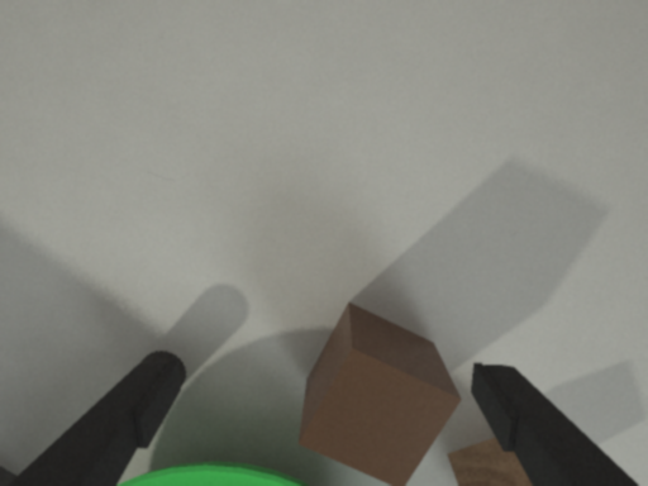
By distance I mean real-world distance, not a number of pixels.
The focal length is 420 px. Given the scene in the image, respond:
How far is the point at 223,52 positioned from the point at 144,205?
81 mm

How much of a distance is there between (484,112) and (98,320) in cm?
21.7

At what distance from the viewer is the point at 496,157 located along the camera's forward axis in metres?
0.191

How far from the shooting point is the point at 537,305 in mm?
207

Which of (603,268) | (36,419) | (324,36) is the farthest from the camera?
(36,419)

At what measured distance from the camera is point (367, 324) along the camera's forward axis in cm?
19.3

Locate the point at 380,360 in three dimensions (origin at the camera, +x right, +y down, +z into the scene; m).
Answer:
(0.022, 0.046, 0.164)

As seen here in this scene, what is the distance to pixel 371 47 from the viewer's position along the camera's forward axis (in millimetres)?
182

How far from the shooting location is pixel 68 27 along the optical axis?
184mm

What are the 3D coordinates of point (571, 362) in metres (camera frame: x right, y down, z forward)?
(0.127, 0.062, 0.214)

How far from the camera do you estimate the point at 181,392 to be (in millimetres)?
225

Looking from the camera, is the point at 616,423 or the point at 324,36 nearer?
the point at 324,36

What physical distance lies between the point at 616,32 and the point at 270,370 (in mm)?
225

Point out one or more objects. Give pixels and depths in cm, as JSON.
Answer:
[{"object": "cube", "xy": [376, 398], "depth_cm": 16.7}]

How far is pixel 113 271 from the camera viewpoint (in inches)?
8.27

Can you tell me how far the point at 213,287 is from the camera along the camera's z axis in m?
0.210

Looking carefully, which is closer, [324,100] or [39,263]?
[324,100]

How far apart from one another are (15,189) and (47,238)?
2.7cm
